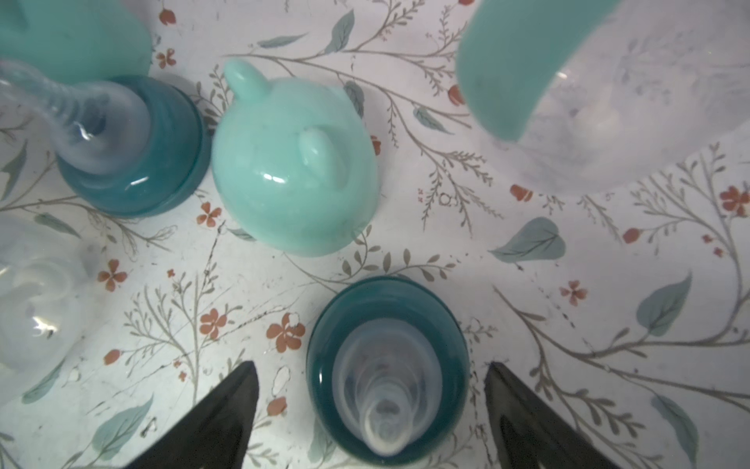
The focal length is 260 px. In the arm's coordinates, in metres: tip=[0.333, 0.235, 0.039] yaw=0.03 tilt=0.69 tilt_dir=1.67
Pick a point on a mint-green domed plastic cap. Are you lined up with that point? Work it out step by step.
Mint-green domed plastic cap: at (295, 167)
Where the gripper would land, going straight down: (373, 379)
Error right in the picture ≈ -0.024 m
Error up in the picture ≈ 0.066 m
Picture right, in the arm's axes = (cos(yaw), sin(yaw)) = (cos(0.03), sin(0.03)) = (1.000, 0.030)
Picture up, in the arm's axes = (-sin(yaw), cos(yaw)) = (-0.030, 1.000)
Move = error right × picture right + error up × picture up = -0.024 × (1.000, 0.030) + 0.066 × (-0.030, 1.000) = (-0.026, 0.065) m
Target = tip + move = (0.333, 0.235) + (-0.026, 0.065) = (0.307, 0.300) m
Length of the move = √((-0.026)² + 0.065²) = 0.070 m
Lined up (within 0.02 m)? 0.070 ≥ 0.02, so no
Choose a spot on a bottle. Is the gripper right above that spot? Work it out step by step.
Bottle: at (129, 135)
Where the gripper would land, going straight down: (373, 379)
Error right in the picture ≈ -0.106 m
Error up in the picture ≈ 0.090 m
Picture right, in the arm's axes = (cos(yaw), sin(yaw)) = (cos(0.03), sin(0.03)) = (1.000, 0.030)
Picture up, in the arm's axes = (-sin(yaw), cos(yaw)) = (-0.030, 1.000)
Move = error right × picture right + error up × picture up = -0.106 × (1.000, 0.030) + 0.090 × (-0.030, 1.000) = (-0.109, 0.087) m
Target = tip + move = (0.333, 0.235) + (-0.109, 0.087) = (0.224, 0.322) m
Length of the move = √((-0.109)² + 0.087²) = 0.139 m
Lined up (within 0.02 m)? 0.139 ≥ 0.02, so no
